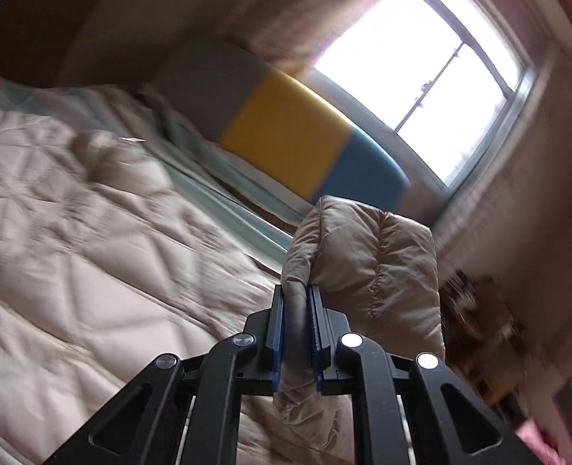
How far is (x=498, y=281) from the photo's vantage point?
1620 millimetres

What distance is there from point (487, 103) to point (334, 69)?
105.6 centimetres

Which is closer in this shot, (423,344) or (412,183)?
(423,344)

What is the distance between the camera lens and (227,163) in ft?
2.498

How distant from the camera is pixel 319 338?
0.250ft

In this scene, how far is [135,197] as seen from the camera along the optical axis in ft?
0.803

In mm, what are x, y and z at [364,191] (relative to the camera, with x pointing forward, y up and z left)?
(955, 164, -312)

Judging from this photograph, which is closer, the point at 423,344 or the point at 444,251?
the point at 423,344

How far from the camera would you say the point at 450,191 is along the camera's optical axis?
1.221 metres

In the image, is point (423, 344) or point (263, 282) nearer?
point (423, 344)

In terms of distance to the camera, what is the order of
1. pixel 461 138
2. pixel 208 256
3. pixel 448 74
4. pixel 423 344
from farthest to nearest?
pixel 461 138, pixel 448 74, pixel 208 256, pixel 423 344

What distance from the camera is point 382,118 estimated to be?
1.166 meters

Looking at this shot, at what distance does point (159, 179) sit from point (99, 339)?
0.233 m

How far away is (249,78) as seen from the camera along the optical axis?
0.760 metres

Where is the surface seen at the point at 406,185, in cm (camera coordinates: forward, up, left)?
(101.7, 21.0, -54.3)

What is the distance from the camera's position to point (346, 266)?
0.393ft

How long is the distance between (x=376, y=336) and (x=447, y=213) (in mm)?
1374

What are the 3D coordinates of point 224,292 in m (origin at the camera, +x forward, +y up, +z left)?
(0.217, -0.054, 0.056)

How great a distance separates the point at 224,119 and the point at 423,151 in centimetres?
109.6

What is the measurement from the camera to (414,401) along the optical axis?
0.053 meters

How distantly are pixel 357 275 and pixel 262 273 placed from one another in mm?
178

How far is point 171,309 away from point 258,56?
973 millimetres

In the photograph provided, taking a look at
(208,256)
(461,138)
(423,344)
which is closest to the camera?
(423,344)
